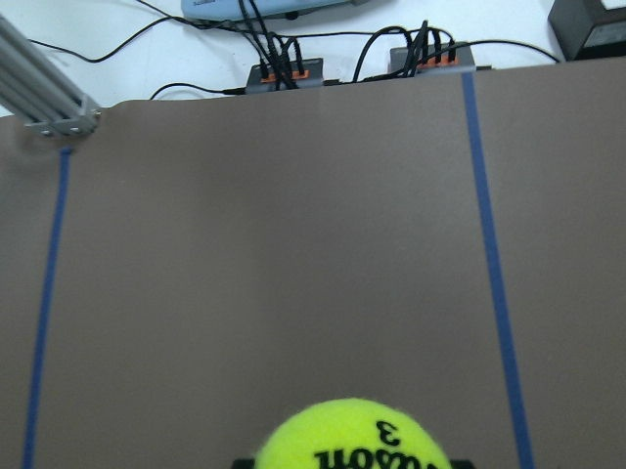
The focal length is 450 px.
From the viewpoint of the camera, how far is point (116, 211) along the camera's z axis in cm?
41.0

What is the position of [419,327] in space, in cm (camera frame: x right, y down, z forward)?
(8.0, 7.2, 34.2)

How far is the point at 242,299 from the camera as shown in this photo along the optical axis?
1.206 ft

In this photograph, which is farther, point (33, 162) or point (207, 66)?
point (207, 66)

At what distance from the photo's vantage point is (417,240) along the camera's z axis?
1.194 feet

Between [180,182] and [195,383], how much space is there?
0.177 metres

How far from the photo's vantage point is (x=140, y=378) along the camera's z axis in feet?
1.173

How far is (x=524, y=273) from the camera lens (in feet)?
1.129

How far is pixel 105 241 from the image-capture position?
1.317 feet

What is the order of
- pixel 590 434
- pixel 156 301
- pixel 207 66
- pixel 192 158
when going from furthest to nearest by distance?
pixel 207 66 > pixel 192 158 > pixel 156 301 > pixel 590 434

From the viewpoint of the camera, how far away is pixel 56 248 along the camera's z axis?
40.6 cm

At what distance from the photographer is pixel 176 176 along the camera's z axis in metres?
0.413

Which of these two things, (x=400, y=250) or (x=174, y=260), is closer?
(x=400, y=250)

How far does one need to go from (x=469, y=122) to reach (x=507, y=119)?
0.032 meters

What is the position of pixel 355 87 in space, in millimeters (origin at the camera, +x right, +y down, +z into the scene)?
(39, -135, 419)

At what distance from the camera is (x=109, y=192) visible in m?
0.417

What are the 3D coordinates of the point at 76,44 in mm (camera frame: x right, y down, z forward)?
(-330, -263, 627)

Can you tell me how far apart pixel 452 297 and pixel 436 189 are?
3.60 inches

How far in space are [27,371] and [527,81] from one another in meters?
0.493

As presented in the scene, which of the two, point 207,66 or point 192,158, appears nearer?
point 192,158

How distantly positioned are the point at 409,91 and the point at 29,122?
0.358 meters

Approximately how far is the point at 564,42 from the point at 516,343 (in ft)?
1.161

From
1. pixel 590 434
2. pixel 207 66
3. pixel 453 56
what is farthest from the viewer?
pixel 207 66
